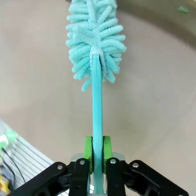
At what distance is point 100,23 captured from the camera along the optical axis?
0.140 meters

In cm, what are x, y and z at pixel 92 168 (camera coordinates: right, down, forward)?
(-0.4, 6.2, 12.0)

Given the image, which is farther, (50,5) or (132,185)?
(50,5)

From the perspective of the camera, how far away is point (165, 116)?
0.963ft

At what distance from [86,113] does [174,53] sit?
24.1 centimetres

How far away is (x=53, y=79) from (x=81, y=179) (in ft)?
0.965

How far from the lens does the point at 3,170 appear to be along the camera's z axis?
0.574 meters

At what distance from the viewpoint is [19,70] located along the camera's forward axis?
0.368 metres

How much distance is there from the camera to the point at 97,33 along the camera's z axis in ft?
0.456

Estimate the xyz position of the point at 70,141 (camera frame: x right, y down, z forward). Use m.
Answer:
(-0.066, 0.106, 0.344)

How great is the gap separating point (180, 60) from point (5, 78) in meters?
0.472

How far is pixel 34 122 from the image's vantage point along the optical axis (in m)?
0.365

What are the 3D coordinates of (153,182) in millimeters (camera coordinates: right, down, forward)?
(37, 55, 80)

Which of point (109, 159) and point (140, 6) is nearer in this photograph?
point (109, 159)

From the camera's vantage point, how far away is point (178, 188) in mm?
71

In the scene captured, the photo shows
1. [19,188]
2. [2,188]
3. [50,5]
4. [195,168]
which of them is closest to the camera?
[19,188]

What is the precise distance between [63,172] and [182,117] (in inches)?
11.19

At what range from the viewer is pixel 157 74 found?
0.293m

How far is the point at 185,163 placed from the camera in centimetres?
28.5

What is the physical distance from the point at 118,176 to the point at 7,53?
17.69 inches

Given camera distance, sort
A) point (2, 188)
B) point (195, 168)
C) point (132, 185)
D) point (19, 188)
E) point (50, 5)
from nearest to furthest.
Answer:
point (19, 188), point (132, 185), point (195, 168), point (50, 5), point (2, 188)

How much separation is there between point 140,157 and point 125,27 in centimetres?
29.5

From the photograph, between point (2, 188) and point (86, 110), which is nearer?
point (86, 110)
